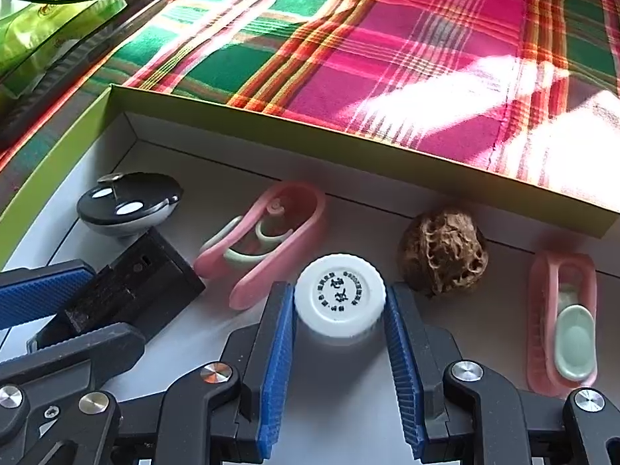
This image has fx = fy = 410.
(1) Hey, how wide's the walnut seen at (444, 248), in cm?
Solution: The span of the walnut seen at (444, 248) from edge to edge is 2.7 cm.
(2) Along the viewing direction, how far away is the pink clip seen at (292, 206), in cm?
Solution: The range from the camera to the pink clip seen at (292, 206) is 13.7 cm.
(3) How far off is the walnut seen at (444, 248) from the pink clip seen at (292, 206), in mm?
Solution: Straight-line distance, the pink clip seen at (292, 206) to the walnut seen at (444, 248): 52 mm.
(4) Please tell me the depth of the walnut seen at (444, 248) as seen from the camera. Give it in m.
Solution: The z-distance from the camera to the walnut seen at (444, 248) is 0.113 m.
